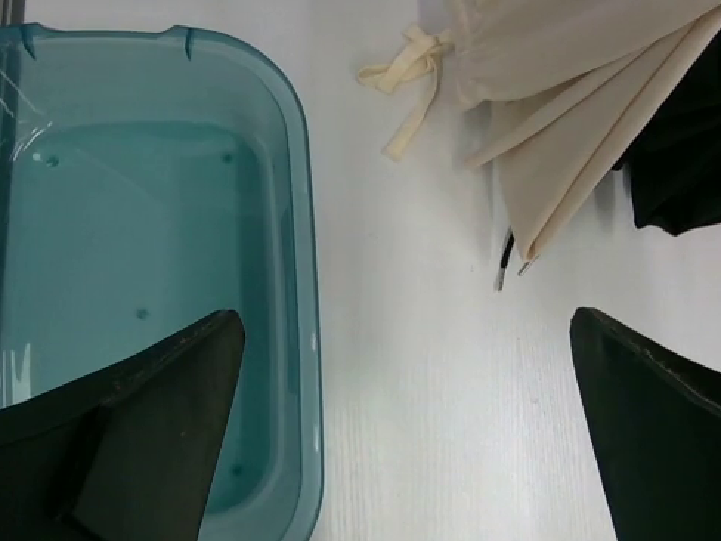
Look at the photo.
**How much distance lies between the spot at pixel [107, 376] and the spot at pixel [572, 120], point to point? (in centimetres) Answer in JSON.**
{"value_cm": 27.3}

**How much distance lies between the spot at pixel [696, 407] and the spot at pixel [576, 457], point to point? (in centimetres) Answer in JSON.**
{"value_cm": 41.6}

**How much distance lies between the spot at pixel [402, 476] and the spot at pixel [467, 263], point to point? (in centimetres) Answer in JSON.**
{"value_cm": 17.3}

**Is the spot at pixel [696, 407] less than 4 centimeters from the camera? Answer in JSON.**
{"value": false}

